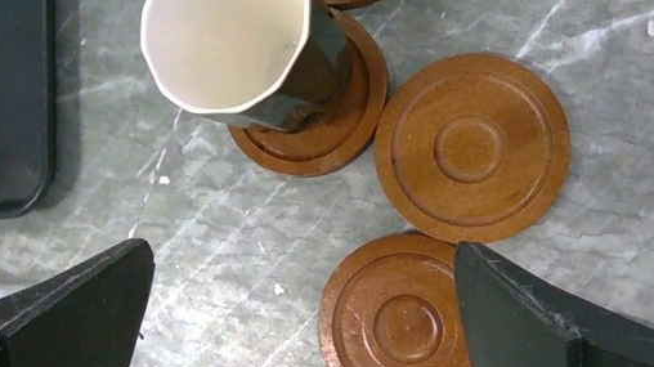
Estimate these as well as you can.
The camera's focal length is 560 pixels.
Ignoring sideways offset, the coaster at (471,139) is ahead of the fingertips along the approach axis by 5.8 in.
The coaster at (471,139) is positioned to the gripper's right.
